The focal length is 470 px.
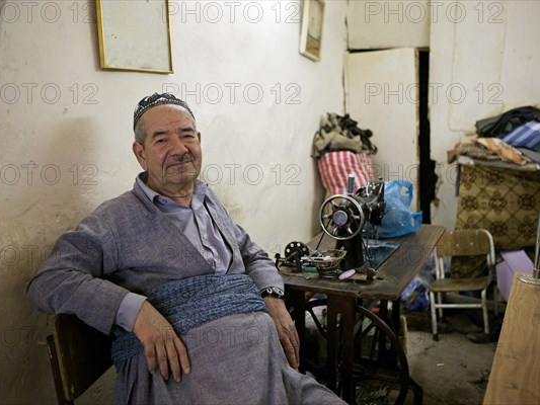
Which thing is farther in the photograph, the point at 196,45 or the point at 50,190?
the point at 196,45

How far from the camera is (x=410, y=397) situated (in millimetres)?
2850

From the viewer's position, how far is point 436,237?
285cm

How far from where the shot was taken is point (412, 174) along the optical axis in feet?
16.3

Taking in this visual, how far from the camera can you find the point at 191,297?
5.48ft

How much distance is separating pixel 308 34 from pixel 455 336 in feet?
9.01

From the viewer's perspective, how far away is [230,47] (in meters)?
2.99

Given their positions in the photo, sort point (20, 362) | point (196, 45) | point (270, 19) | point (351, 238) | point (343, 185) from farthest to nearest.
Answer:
point (343, 185) > point (270, 19) > point (196, 45) > point (351, 238) > point (20, 362)

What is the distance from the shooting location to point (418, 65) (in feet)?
16.2

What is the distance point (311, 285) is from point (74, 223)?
1056 mm

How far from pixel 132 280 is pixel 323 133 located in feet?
10.2

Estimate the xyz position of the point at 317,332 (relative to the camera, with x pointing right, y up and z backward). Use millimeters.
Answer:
(299, -819, -2971)

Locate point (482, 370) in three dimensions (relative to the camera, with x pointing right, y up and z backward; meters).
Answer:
(1.42, -1.12, -3.17)

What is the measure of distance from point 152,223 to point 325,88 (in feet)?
10.8

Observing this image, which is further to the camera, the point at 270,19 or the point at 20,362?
the point at 270,19

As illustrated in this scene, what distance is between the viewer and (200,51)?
2702mm

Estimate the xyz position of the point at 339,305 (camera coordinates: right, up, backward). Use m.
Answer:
(0.31, -0.46, -2.10)

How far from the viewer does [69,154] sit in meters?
1.88

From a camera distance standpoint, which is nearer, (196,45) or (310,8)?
(196,45)

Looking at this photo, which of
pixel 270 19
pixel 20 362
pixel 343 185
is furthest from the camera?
pixel 343 185

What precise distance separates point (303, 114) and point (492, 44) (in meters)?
2.03

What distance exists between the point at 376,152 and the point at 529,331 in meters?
3.67

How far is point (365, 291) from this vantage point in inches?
79.8
